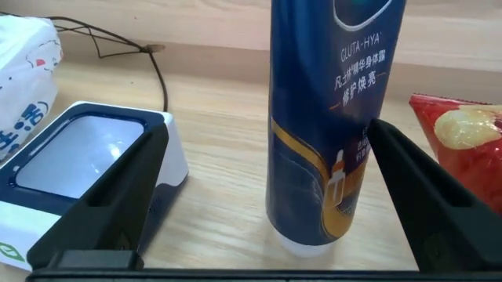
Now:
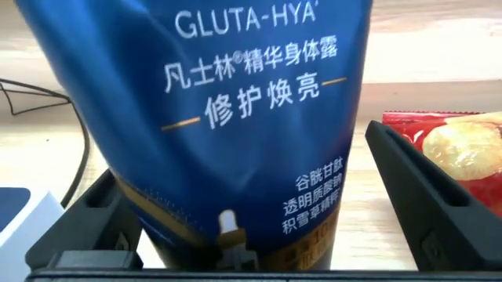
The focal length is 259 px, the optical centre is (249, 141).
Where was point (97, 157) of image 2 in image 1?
[173, 101]
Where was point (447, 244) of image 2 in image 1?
on the gripper
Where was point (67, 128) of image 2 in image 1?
[144, 74]
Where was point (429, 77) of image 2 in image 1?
[474, 65]
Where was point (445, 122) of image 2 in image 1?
[458, 108]
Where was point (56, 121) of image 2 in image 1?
[135, 67]
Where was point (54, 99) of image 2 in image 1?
[129, 47]
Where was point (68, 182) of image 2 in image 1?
hidden
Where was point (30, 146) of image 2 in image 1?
[120, 86]
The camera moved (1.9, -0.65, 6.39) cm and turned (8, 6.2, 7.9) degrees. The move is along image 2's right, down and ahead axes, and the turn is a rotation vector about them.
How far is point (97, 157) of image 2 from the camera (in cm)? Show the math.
In image 1: (173, 101)
Lens distortion: small
Corrected for the turn = (173, 101) rotated by (-8, -6.2, -7.9) degrees = (140, 150)
Shift in x = 140 − 97 = 43 px
Pixels from centre = 140 − 249 = -109 px
Depth = (focal length × move right − pixels from centre × move ahead) / shift = (259 × 1.9 − (-109) × 6.39) / 43 = (492.1 − (-696.51)) / 43 = 1188.61 / 43 = 27.6 cm
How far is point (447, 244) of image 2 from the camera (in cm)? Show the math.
In image 1: it moves with the camera, so can't triangulate
Depth ≈ 7.1 cm
